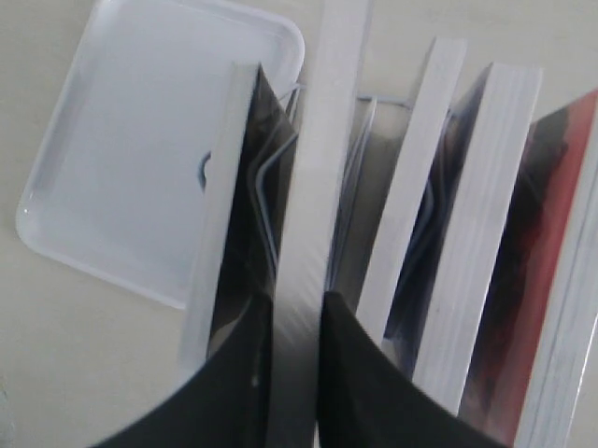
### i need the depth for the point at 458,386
Roughly 6.2 inches from the viewpoint.

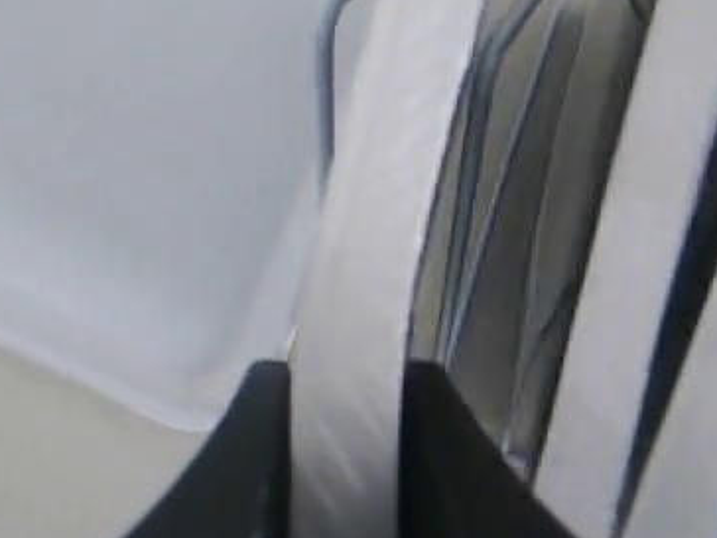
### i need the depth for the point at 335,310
Roughly 4.0 inches from the viewpoint.

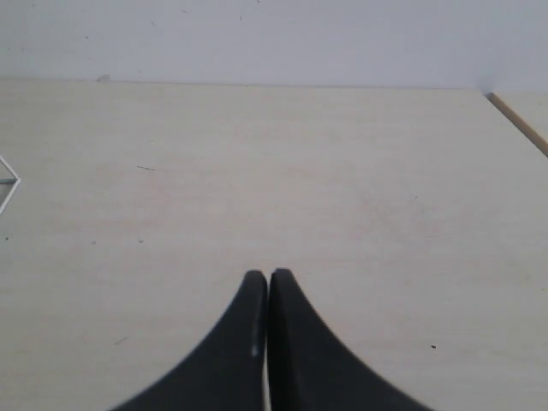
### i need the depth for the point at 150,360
Roughly 11.3 inches from the viewpoint.

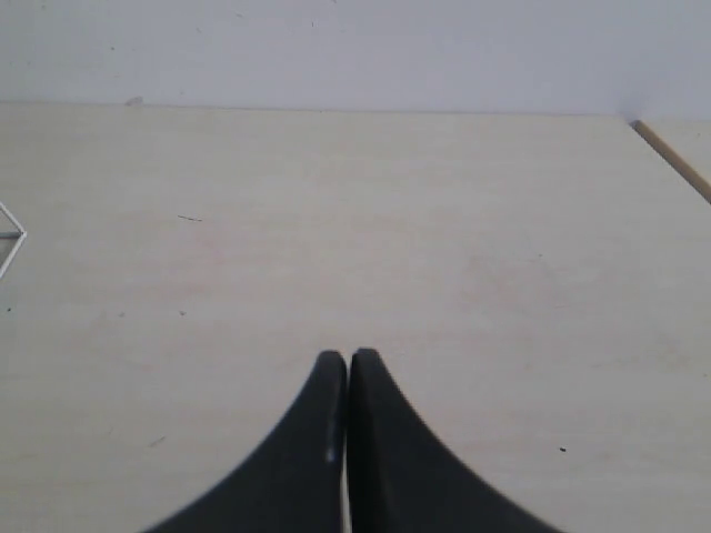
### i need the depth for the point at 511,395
Roughly 13.0 inches from the viewpoint.

